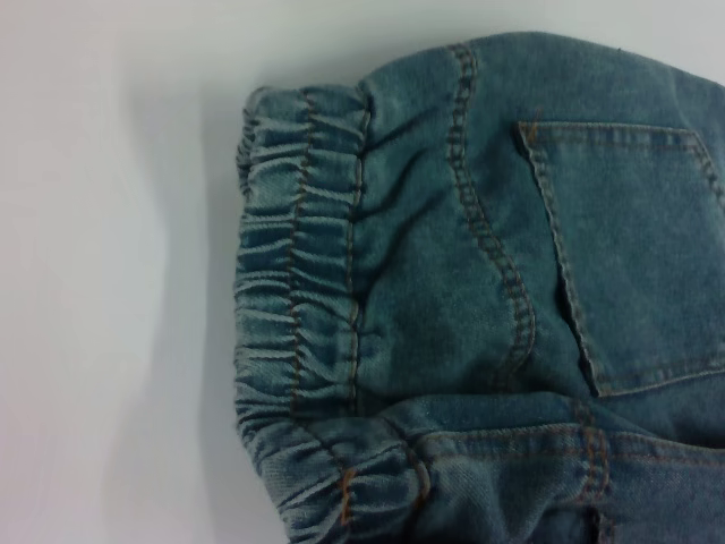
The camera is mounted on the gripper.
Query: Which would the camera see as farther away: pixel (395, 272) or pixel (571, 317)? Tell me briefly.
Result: My answer is pixel (571, 317).
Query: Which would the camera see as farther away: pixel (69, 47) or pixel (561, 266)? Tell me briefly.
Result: My answer is pixel (561, 266).
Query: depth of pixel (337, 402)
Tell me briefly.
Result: Its depth is about 21.9 centimetres.
